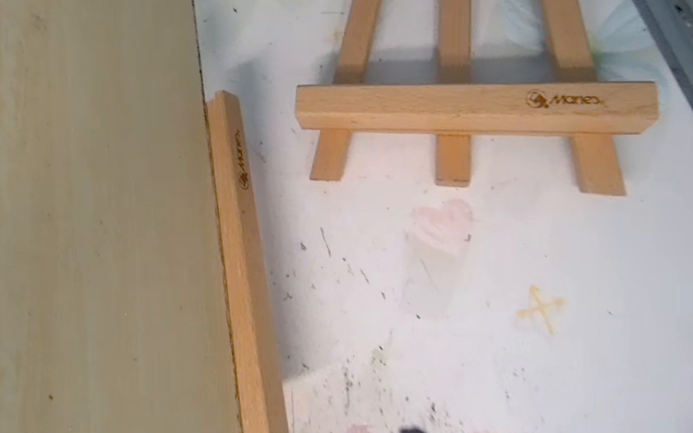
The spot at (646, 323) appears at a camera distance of 36.5 centimeters.
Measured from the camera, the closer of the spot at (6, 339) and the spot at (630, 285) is the spot at (6, 339).
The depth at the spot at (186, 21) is 35.5 centimeters.
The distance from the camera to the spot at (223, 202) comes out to 33.6 centimeters.
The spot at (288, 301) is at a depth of 37.5 centimeters.
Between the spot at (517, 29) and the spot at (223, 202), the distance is 23.2 centimeters.
